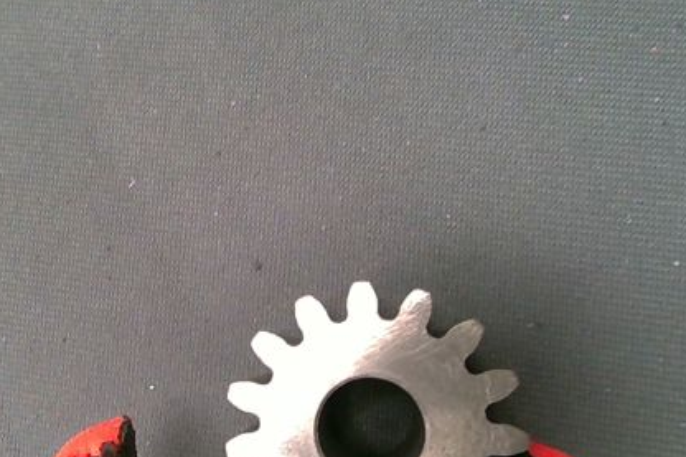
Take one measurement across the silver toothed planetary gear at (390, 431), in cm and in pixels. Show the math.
Real span: about 3.6 cm
Edges: (258, 428), (527, 435)
Span in pixels = sqrt((527 - 258)^2 + (435 - 428)^2) = 269 px
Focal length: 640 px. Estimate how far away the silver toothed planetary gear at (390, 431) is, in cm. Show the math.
Depth = focal length * real span / span in pixels = 640 * 3.6 / 269 = 8.6 cm
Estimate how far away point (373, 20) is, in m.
0.118
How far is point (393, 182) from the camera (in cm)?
11.5
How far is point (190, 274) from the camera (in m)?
0.120
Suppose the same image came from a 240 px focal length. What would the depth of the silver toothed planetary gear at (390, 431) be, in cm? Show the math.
Depth = focal length * real span / span in pixels = 240 * 3.6 / 269 = 3.2 cm
